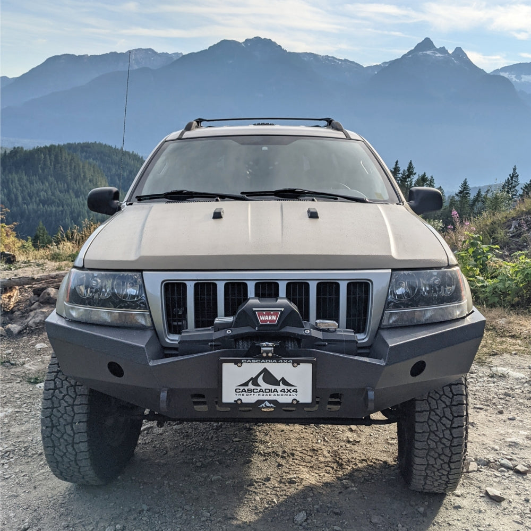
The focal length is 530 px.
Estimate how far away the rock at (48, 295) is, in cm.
634.4
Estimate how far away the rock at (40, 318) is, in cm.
585.2
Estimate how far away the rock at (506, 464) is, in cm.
302.7
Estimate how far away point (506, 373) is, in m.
4.42
